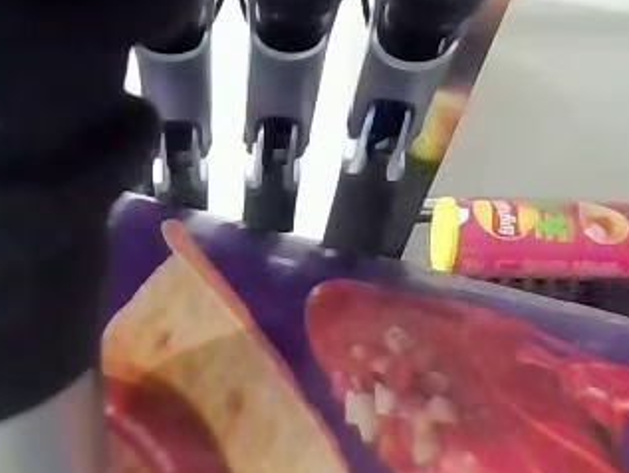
closest to cam between the spot at pixel (374, 400) and the spot at pixel (22, 372)?
spot at pixel (22, 372)
If I'm looking through this camera, how far away is the spot at pixel (88, 430), in millimetres? Number only.
64
How much distance separates the camera from the spot at pixel (145, 86), in millimetres? Number only.
114
